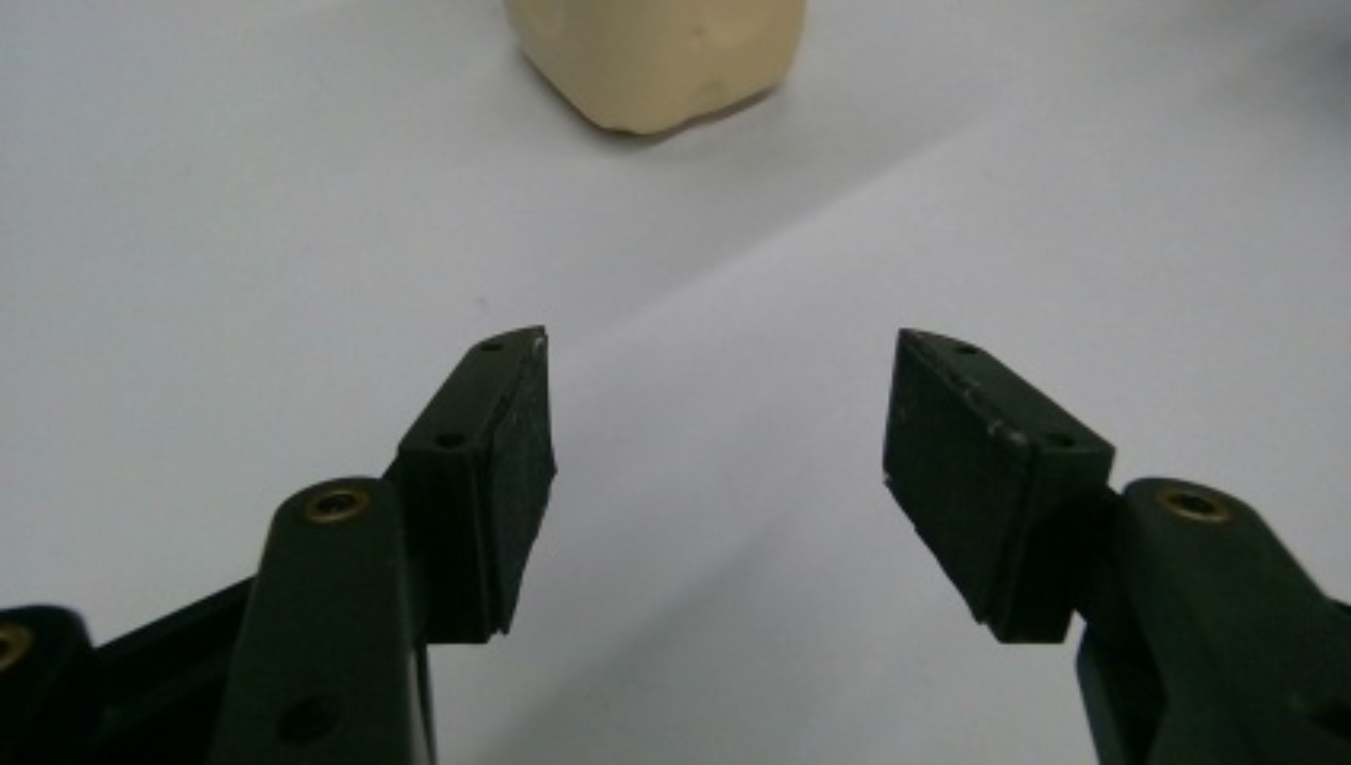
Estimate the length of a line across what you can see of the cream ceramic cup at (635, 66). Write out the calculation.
True size ≈ 8.1 cm
Edge pixels: (536, 66), (788, 66)
Apparent size = 788 − 536 = 252 px
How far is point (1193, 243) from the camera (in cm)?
21.9
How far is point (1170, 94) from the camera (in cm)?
26.2
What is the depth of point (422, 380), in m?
0.168
